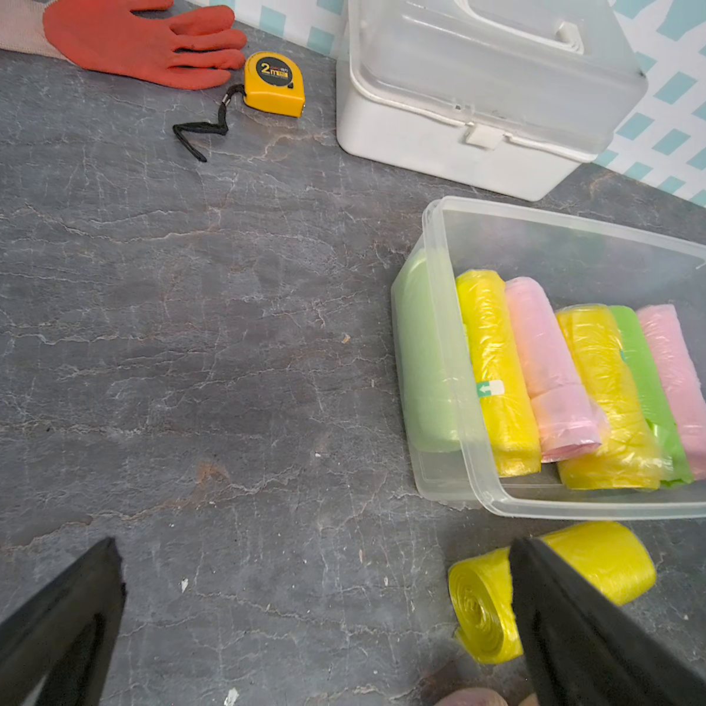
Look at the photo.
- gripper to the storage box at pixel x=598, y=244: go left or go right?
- right
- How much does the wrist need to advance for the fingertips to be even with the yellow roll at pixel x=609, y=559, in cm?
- approx. 10.6 centimetres
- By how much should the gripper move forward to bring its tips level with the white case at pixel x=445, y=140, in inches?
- approx. 14.1 inches
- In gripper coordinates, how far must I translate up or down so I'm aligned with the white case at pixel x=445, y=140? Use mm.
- up: 79 millimetres
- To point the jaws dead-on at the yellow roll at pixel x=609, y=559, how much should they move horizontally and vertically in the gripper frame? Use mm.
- right: 193 millimetres, down: 145 millimetres
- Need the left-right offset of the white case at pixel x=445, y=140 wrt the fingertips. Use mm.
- right: 128 millimetres
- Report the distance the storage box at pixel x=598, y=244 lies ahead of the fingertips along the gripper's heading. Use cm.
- approx. 25.9 centimetres
